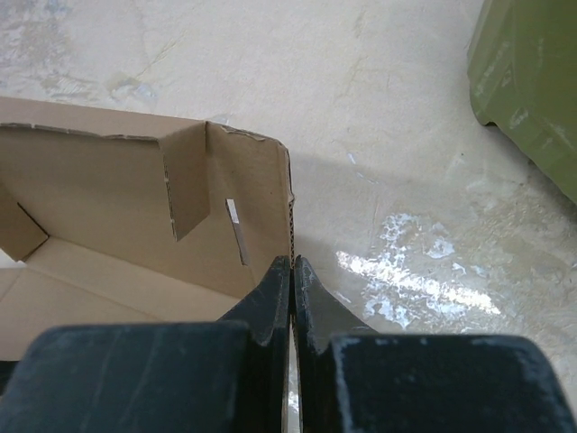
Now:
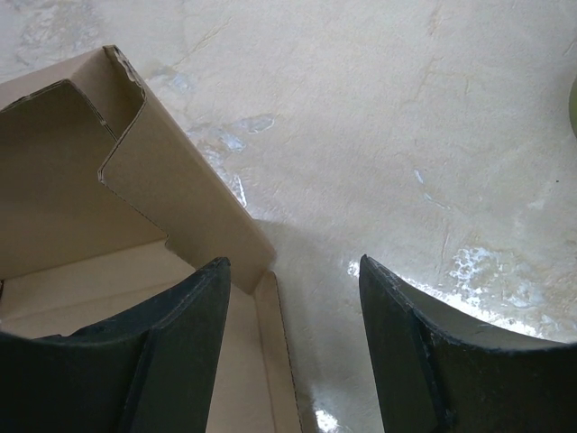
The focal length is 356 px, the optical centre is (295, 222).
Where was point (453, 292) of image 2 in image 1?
[384, 252]
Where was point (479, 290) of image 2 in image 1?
[403, 248]
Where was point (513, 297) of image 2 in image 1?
[430, 251]
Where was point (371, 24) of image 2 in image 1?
[307, 31]
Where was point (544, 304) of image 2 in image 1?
[455, 254]
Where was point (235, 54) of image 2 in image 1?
[191, 63]
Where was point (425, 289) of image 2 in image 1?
[361, 251]
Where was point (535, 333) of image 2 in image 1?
[448, 278]
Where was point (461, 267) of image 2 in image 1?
[388, 231]
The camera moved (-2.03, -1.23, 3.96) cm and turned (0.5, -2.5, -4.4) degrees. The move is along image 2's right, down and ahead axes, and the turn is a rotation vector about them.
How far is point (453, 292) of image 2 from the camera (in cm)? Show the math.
Match in image 1: (384, 252)
Lens distortion: small
With the camera's turn undone = (384, 252) rotated by (-0.5, 2.5, 4.4) degrees = (398, 263)
Parallax in x = 398 - 453 = -55 px
Pixels from centre = 398 - 295 = 103 px
Depth = (focal length * move right - pixels from centre * move ahead) / parallax = (356 * (-2.03) - 103 * 3.96) / (-55) = (-722.68 - 407.88) / (-55) = -1130.56 / (-55) = 20.6 cm
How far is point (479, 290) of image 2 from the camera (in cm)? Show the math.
Match in image 1: (403, 248)
Lens distortion: small
With the camera's turn undone = (403, 248) rotated by (-0.5, 2.5, 4.4) degrees = (418, 260)
Parallax in x = 418 - 479 = -61 px
Pixels from centre = 418 - 295 = 123 px
Depth = (focal length * move right - pixels from centre * move ahead) / parallax = (356 * (-2.03) - 123 * 3.96) / (-61) = (-722.68 - 487.08) / (-61) = -1209.76 / (-61) = 19.8 cm
